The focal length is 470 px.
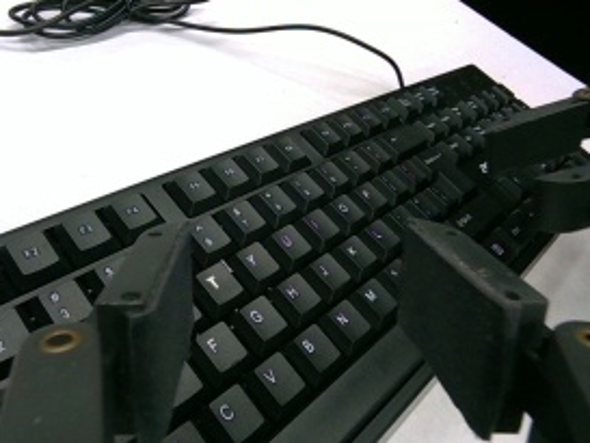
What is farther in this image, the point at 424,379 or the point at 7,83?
the point at 7,83

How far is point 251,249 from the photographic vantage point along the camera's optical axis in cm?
18.0

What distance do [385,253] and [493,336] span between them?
133mm

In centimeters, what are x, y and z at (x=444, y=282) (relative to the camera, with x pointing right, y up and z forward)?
(2.7, -1.1, 8.9)

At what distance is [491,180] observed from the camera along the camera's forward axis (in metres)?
0.283

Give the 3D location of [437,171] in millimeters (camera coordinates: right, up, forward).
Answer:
(78, 27, 264)

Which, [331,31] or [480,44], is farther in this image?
[480,44]

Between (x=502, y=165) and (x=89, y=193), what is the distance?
0.180 meters

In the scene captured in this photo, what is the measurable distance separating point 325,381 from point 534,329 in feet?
0.334

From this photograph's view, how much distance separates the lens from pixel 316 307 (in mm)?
176

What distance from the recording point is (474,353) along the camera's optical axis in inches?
3.16

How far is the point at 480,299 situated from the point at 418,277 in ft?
0.071

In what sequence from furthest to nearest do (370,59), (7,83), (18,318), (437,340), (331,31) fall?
(370,59) > (331,31) > (7,83) > (18,318) > (437,340)

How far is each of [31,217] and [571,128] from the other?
22.6 cm

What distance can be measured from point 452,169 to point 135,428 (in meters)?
0.235

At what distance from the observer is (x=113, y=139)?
0.725 ft

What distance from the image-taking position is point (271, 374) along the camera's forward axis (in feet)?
0.499

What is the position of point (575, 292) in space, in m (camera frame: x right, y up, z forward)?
(0.157, -0.040, 0.274)

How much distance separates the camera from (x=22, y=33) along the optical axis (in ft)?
0.776

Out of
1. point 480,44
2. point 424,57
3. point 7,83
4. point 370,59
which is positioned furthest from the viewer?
point 480,44

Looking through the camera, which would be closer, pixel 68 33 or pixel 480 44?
pixel 68 33

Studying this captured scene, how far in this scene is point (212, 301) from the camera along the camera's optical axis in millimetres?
160

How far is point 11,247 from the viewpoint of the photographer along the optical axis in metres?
0.144
